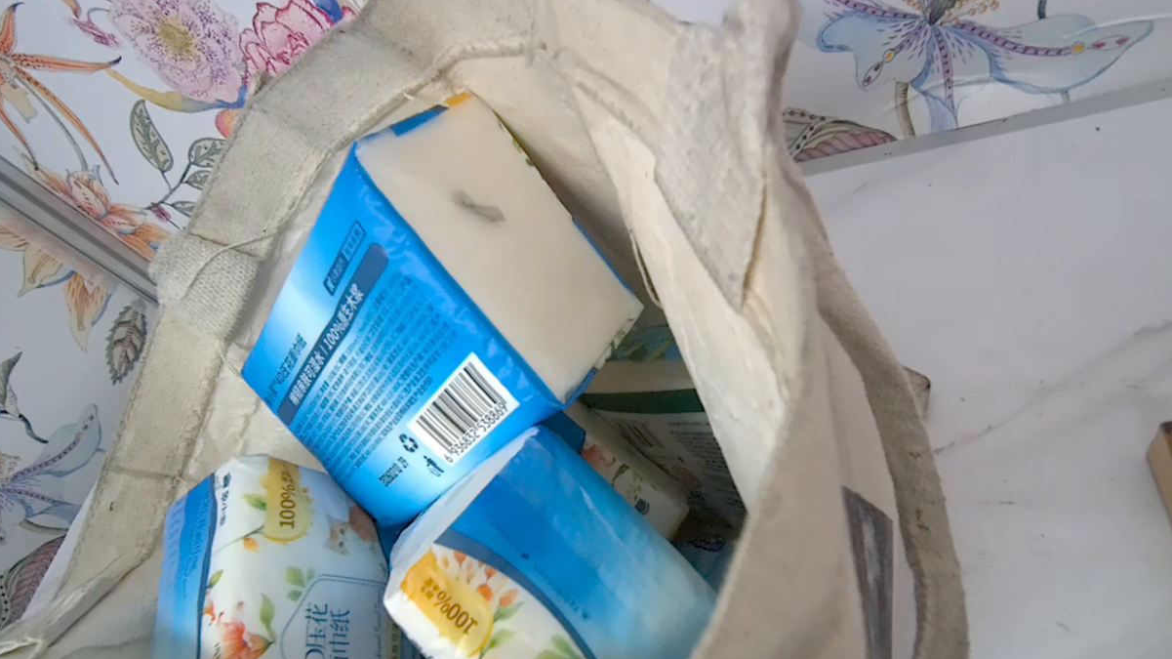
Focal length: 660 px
Vertical direction in the photo, the blue-and-white tissue pack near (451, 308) to the canvas bag near (672, 141): up.
Which way the blue-and-white tissue pack moves to reach the canvas bag near (672, 141), left or right in the image: right.
